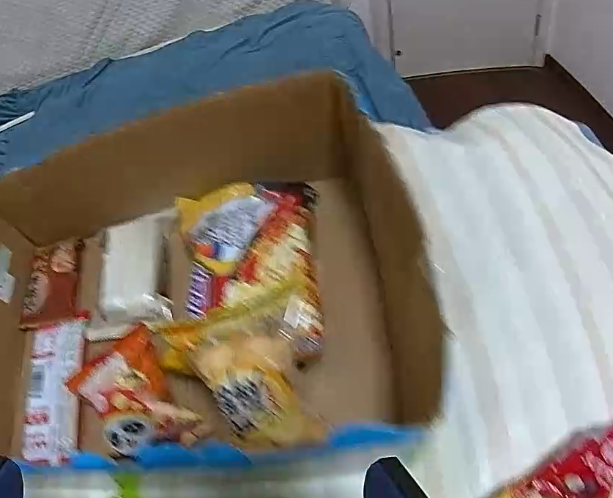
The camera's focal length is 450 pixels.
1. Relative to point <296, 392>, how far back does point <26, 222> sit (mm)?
82 mm
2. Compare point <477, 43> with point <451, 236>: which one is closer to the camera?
Point <451, 236>
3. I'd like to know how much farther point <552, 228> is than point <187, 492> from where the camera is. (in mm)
65 mm
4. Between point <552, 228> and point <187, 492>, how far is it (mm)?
367 mm
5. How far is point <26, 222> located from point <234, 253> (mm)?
223 mm
